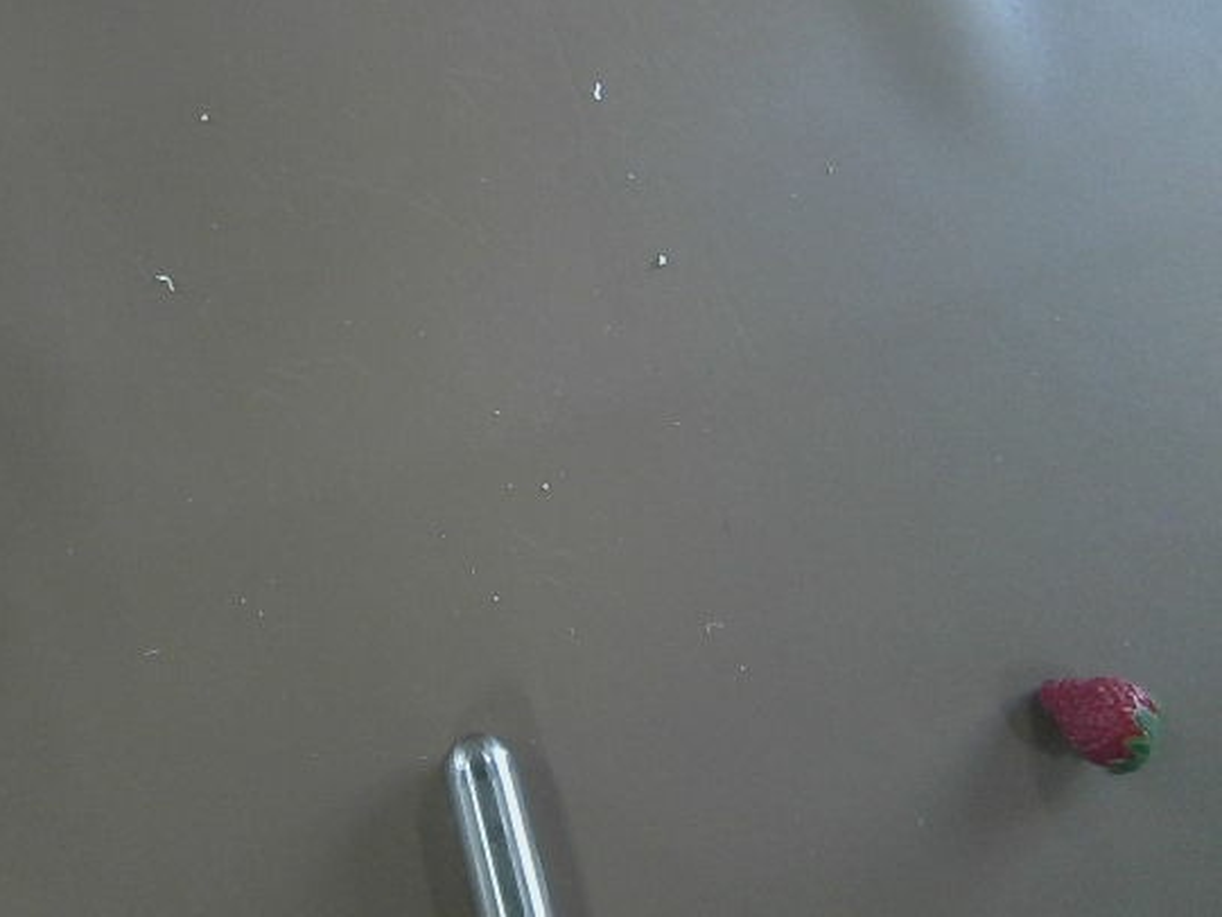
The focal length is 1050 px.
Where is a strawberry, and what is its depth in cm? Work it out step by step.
Pixel: (1103, 714)
Opposite edges: (1097, 678), (1097, 762)
Span in the image = 762 − 678 = 84 px
Real span ≈ 2.7 cm
Depth = focal length × real span / span in the image = 1050 × 2.7 / 84 = 33.8 cm
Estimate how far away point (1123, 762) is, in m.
0.345
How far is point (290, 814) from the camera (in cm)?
32.6
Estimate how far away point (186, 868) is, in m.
0.318
